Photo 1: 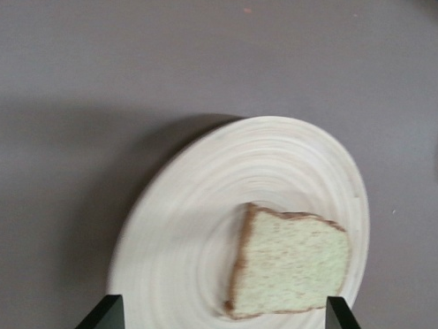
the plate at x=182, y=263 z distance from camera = 12.3 inches
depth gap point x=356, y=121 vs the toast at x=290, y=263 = 2.9 inches
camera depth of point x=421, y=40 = 18.8 inches
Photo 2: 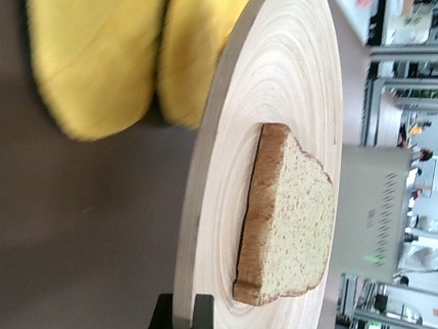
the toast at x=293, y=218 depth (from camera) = 11.1 inches
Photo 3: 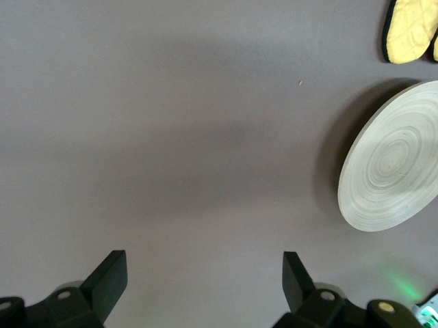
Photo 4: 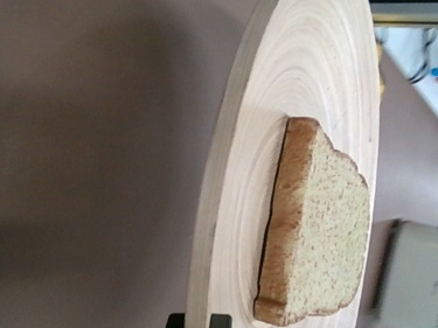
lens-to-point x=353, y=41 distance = 11.4 inches
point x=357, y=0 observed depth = 10.7 inches
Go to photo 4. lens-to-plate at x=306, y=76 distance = 10.0 inches
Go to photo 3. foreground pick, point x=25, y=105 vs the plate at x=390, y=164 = Point x=25, y=105
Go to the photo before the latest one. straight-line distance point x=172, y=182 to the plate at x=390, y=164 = 16.4 inches
